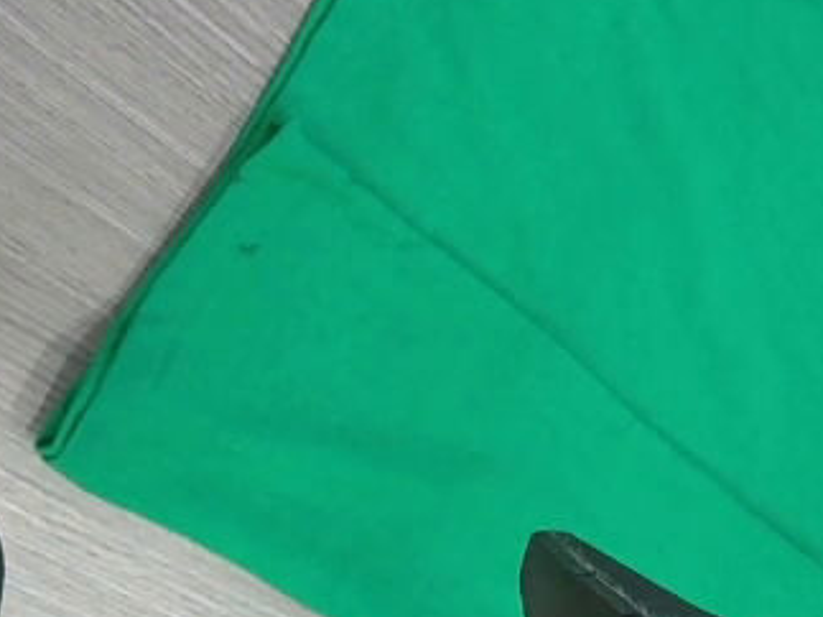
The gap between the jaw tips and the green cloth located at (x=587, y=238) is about 25.8 centimetres.
